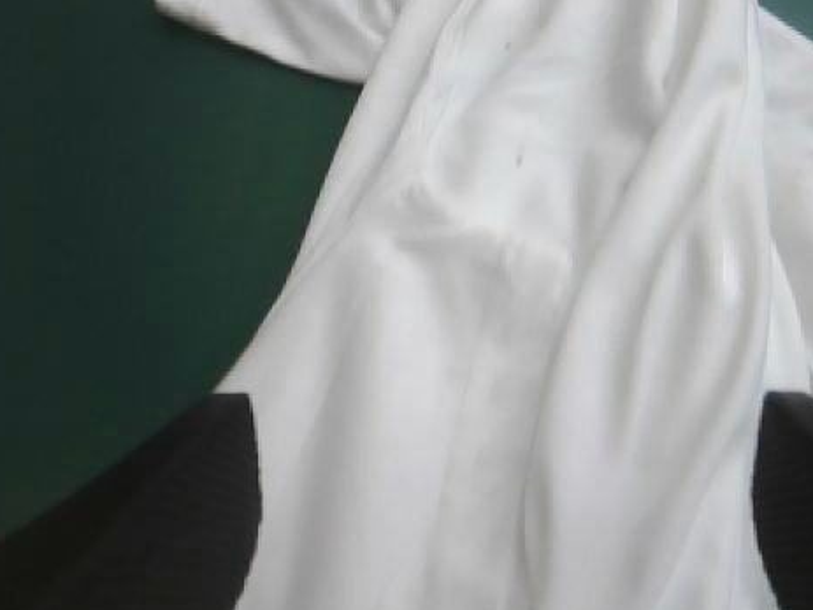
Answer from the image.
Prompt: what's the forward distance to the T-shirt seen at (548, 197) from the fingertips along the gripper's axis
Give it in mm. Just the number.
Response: 177

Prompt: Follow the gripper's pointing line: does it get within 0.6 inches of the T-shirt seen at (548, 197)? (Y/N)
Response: N

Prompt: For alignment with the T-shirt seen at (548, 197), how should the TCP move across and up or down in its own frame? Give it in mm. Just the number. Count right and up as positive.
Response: [15, -24]

